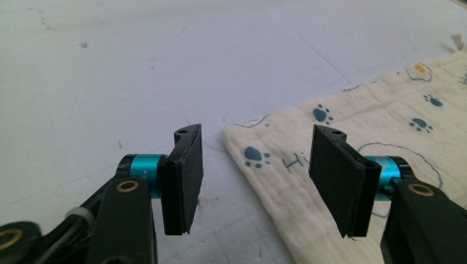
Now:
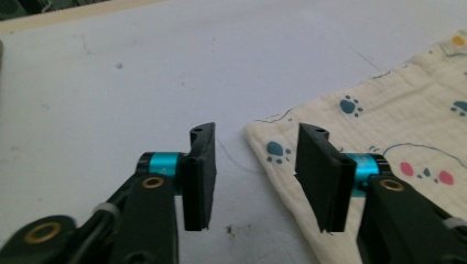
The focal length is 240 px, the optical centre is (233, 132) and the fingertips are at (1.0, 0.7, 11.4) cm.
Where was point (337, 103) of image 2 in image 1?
[310, 111]
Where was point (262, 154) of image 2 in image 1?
[240, 159]
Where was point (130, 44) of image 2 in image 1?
[95, 24]
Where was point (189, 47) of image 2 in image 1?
[160, 35]
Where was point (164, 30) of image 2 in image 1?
[133, 14]
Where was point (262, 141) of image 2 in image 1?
[240, 146]
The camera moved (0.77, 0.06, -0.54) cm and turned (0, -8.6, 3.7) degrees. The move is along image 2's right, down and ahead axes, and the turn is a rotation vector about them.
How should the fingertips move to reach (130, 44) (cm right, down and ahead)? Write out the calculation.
In image 1: (95, 24)
Lens distortion: small
Corrected for the turn = (95, 24) rotated by (0, 8.6, -3.7) degrees = (133, 39)
Shift in y = 39 - 44 = -5 px, too small to triangulate
Depth by eye: about 21.2 cm
Right of the camera = (x - centre x) * depth / focal length = (130 - 233) * 21.2 / 240 = -9.1 cm
Down from the camera = (y - centre y) * depth / focal length = (44 - 132) * 21.2 / 240 = -7.8 cm
Offset = (right, down, depth) - fingertips = (-9.1, -7.8, 21.2) - (1.0, 0.7, 11.4) = (-10.1, -8.5, 9.8) cm
Between the fingers? no
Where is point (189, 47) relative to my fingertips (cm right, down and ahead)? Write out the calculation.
In image 1: (160, 35)
Lens distortion: small
Corrected for the turn = (160, 35) rotated by (0, 8.6, -3.7) degrees = (192, 42)
Shift in y = 42 - 47 = -5 px, too small to triangulate
Depth by eye: about 20.9 cm
Right of the camera = (x - centre x) * depth / focal length = (189 - 233) * 20.9 / 240 = -3.8 cm
Down from the camera = (y - centre y) * depth / focal length = (47 - 132) * 20.9 / 240 = -7.4 cm
Offset = (right, down, depth) - fingertips = (-3.8, -7.4, 20.9) - (1.0, 0.7, 11.4) = (-4.8, -8.1, 9.5) cm
Between the fingers? no
